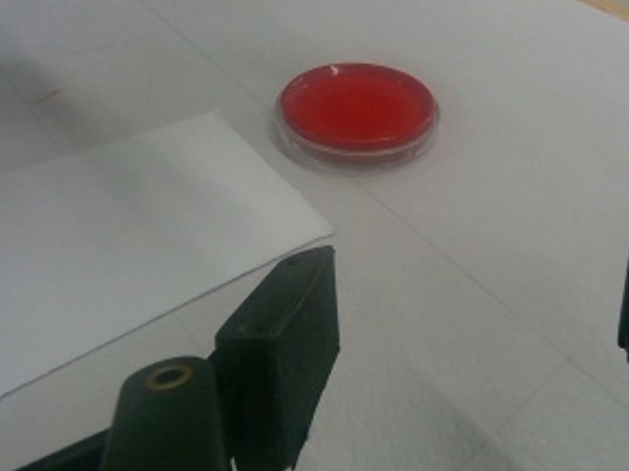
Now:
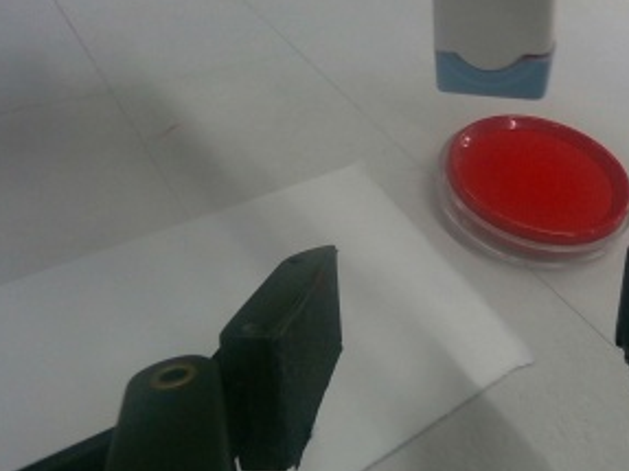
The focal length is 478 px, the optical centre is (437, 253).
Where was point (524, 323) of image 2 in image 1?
[335, 213]
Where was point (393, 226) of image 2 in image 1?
[238, 154]
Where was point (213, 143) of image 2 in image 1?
[90, 104]
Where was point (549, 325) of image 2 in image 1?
[355, 213]
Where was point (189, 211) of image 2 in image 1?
[64, 153]
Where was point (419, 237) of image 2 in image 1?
[259, 160]
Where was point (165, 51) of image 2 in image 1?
[52, 36]
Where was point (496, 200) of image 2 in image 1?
[319, 125]
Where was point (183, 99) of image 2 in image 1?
[66, 72]
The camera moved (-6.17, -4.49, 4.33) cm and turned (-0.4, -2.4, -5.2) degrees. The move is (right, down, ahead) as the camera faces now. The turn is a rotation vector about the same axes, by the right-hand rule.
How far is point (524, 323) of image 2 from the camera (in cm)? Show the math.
In image 1: (335, 213)
Lens distortion: small
With the camera's turn undone = (335, 213) rotated by (0.4, 2.4, 5.2) degrees = (360, 202)
Shift in x = 360 - 524 = -164 px
Pixels from centre = 360 - 437 = -77 px
Depth = (focal length * move right - pixels from centre * move ahead) / shift = (478 * (-6.17) - (-77) * 4.33) / (-164) = (-2949.26 - (-333.41)) / (-164) = -2615.85 / (-164) = 16.0 cm
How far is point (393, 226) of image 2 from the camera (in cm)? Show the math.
In image 1: (238, 154)
Lens distortion: small
With the camera's turn undone = (238, 154) rotated by (0.4, 2.4, 5.2) degrees = (271, 136)
Shift in x = 271 - 393 = -122 px
Pixels from centre = 271 - 437 = -166 px
Depth = (focal length * move right - pixels from centre * move ahead) / shift = (478 * (-6.17) - (-166) * 4.33) / (-122) = (-2949.26 - (-718.78)) / (-122) = -2230.48 / (-122) = 18.3 cm
